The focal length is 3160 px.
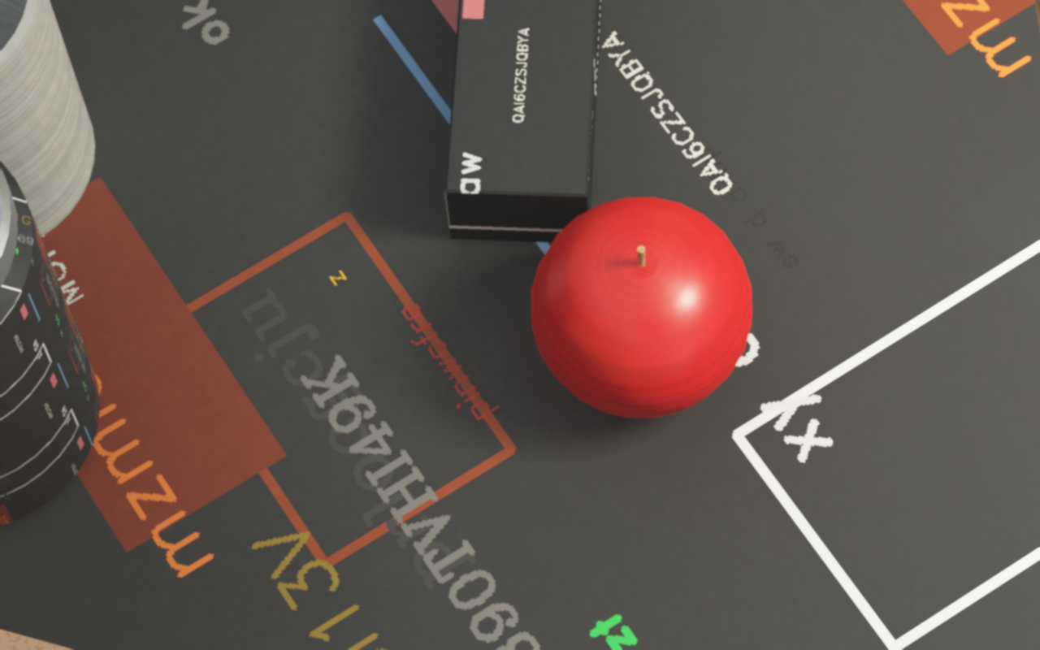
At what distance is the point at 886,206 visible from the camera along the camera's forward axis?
3.478 ft

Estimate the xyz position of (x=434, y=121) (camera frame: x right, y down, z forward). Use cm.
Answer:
(-2.9, -7.0, 108.0)

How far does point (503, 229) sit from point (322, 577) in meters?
0.13

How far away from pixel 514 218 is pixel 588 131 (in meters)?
0.04

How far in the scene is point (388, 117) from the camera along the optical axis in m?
1.08

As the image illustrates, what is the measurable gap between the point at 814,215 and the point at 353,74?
0.17 metres

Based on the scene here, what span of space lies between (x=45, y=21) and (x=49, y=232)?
101mm

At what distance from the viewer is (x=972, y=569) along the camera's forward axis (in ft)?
3.30

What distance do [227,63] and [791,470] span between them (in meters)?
0.24

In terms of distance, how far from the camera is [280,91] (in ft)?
3.56

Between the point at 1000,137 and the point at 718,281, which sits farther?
the point at 1000,137

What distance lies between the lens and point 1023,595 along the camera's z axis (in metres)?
1.00

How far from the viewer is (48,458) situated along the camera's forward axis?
99.7 cm

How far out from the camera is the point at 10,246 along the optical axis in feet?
2.98

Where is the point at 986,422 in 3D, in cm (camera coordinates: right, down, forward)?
(15.2, 3.2, 102.7)

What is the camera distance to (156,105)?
1.09m

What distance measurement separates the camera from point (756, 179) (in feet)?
3.50

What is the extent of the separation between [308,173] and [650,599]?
0.19m

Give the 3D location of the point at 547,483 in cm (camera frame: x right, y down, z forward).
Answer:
(0.9, 5.1, 102.3)
